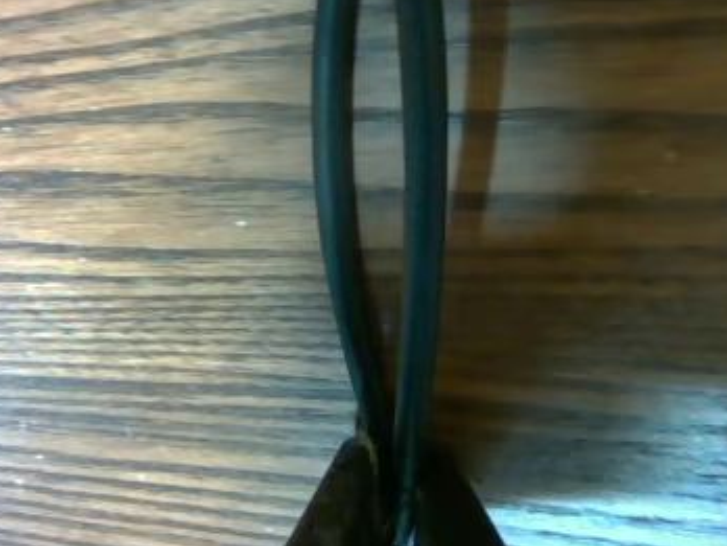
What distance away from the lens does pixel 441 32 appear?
7.2 cm

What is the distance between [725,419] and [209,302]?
0.070 metres

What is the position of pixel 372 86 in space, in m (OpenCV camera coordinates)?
(0.001, -0.022, 0.078)

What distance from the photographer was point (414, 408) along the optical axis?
89 millimetres

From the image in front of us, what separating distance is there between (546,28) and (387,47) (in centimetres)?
1.8

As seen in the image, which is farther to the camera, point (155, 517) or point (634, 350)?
point (155, 517)

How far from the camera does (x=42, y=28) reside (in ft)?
0.293

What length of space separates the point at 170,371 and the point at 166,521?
31 mm

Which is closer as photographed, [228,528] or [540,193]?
[540,193]

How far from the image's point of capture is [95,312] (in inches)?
4.19

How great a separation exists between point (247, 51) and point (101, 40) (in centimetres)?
2.1

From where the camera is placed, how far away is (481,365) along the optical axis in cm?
8.9

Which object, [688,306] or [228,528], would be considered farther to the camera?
[228,528]

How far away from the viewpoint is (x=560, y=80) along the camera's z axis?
0.235 feet

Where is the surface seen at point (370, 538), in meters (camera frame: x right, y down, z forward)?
(0.001, 0.026, 0.069)

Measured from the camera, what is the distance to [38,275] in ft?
0.351

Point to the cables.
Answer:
[374,170]

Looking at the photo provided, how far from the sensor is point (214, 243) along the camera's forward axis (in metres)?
0.095
